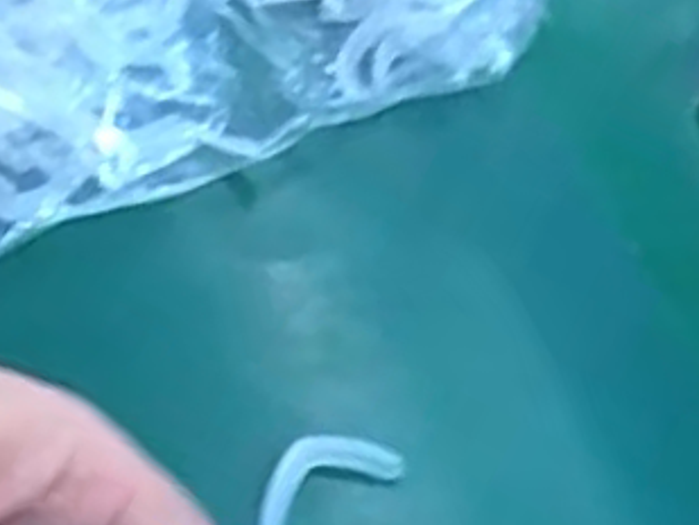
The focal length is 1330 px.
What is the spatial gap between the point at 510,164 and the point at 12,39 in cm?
18.9

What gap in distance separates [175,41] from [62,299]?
0.370 ft

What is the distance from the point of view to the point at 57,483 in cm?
29.8

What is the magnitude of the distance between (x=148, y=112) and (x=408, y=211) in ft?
0.328

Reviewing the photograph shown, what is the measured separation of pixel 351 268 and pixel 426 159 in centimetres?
5.6

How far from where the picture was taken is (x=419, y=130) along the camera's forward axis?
50.4 cm

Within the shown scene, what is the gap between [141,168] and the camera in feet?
1.531

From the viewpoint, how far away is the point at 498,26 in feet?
1.717

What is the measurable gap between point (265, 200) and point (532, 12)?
0.154m

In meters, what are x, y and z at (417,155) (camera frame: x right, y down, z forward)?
(0.026, -0.041, 0.499)

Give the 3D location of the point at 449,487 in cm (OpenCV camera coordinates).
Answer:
(3.4, 7.5, 44.8)

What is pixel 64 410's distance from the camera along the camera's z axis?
12.06 inches

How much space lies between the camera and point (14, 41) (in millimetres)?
481

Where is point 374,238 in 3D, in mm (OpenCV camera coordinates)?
(9, -9, 479)

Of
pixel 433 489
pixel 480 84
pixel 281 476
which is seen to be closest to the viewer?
pixel 281 476

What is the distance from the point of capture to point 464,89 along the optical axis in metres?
0.515

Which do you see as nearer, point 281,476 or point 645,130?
point 281,476

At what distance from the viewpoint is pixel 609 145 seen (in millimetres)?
520

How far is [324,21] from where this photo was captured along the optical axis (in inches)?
20.89

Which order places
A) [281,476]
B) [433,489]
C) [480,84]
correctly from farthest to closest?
[480,84]
[433,489]
[281,476]

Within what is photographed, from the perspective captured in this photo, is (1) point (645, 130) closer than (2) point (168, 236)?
No

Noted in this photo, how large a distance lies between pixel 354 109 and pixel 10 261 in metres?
0.137
